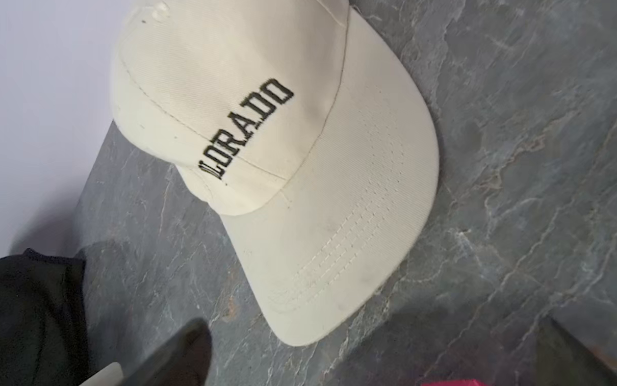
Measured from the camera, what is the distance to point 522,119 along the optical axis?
0.131m

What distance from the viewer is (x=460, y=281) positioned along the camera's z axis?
0.155 meters

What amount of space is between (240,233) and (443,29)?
18.3cm

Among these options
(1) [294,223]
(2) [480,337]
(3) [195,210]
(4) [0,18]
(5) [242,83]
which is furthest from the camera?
(4) [0,18]

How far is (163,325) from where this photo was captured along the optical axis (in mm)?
362

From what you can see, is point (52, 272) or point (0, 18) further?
point (52, 272)

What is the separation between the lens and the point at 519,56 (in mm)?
131

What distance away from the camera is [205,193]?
235 mm

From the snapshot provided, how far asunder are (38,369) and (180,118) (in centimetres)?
42.7

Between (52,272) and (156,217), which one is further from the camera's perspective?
(52,272)

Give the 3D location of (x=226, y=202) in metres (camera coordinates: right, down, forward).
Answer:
(-0.050, 0.004, 0.234)

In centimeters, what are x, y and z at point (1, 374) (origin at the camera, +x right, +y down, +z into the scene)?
(-31.4, 17.2, 45.2)

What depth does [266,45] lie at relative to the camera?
0.163 m

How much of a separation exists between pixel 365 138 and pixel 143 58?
0.369 ft

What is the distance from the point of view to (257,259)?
24.5 centimetres

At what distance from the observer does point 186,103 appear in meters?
0.176

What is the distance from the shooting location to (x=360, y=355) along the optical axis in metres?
0.197

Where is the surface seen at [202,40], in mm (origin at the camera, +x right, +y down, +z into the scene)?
(-48, -66, 161)

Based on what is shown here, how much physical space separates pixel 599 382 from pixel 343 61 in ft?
0.562

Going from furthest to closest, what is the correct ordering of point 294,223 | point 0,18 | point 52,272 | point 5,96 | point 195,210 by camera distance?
point 52,272 → point 5,96 → point 0,18 → point 195,210 → point 294,223

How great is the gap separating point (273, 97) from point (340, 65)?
46mm

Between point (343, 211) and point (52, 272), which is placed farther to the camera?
point (52, 272)

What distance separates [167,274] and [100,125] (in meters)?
0.239
